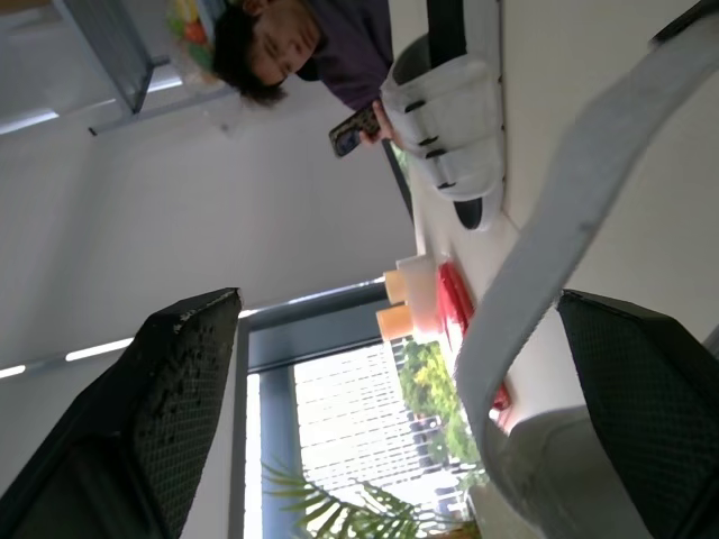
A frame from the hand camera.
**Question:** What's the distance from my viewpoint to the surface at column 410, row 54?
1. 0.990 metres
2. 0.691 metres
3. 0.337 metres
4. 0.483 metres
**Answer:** 3

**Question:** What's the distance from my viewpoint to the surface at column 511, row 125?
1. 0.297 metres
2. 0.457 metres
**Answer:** 1

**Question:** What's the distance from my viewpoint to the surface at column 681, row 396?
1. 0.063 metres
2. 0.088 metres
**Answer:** 1

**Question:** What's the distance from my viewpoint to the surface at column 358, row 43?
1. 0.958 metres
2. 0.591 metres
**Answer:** 1

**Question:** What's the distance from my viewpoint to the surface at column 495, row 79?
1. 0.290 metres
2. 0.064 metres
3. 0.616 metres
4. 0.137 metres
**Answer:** 1

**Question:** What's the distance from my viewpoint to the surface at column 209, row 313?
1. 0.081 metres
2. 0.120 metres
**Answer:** 1

